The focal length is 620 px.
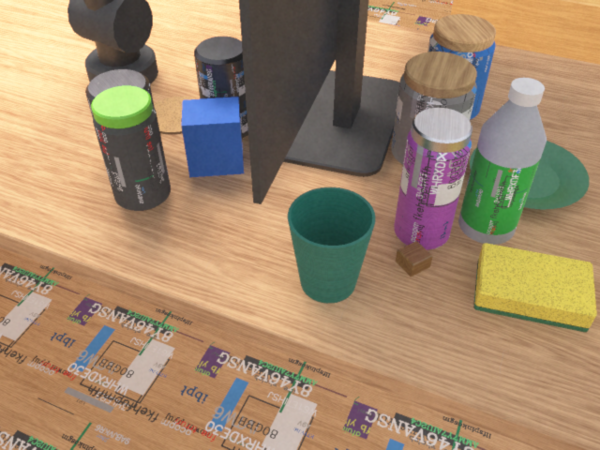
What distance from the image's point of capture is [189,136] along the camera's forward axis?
730 mm

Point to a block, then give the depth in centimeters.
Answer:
(212, 137), 73.4 centimeters

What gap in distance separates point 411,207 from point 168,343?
0.933 m

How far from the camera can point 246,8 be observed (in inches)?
17.69

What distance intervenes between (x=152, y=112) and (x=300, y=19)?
0.641 feet

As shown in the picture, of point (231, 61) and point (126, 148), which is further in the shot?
point (231, 61)

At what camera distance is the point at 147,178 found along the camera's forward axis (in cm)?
69.5

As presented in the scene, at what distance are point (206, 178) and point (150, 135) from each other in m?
0.122

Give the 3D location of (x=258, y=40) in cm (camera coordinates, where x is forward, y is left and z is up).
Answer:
(48.1, 3.2, 14.2)

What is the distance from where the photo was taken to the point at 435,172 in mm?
603

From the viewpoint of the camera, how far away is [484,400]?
55.7 cm

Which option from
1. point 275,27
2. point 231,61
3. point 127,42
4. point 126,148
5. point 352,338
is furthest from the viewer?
point 127,42

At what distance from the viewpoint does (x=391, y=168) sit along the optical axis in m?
0.787

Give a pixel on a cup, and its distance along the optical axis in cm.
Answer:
[330, 227], 64.3 cm

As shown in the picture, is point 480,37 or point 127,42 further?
point 127,42

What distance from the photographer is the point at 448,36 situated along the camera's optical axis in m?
0.778

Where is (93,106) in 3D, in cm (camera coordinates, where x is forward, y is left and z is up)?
(64.9, 21.6, 12.4)

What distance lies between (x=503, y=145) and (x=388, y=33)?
49.5cm

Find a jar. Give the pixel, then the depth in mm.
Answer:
(432,176), 607 mm

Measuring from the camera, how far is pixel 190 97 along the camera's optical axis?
89.2cm
